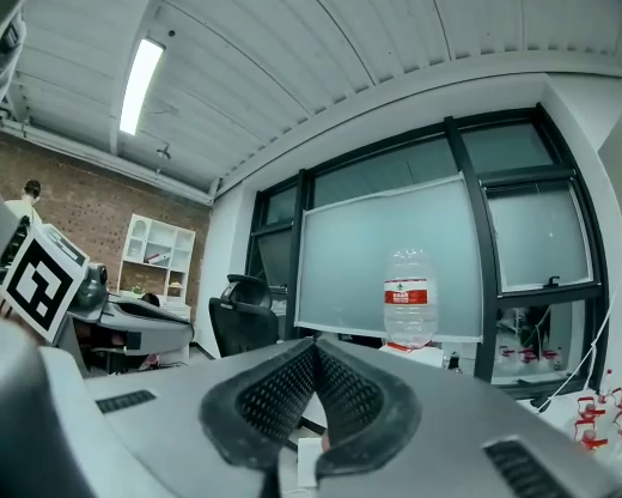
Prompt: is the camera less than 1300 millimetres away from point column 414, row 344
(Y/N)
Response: Y

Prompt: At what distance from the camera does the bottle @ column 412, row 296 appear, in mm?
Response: 646 millimetres.

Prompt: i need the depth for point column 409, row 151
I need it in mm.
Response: It's 1513 millimetres away.

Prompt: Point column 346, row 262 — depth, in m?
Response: It's roughly 1.613 metres from the lens.

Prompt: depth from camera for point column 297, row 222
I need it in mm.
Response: Maybe 2007 millimetres.

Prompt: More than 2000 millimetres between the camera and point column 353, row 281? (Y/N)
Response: N

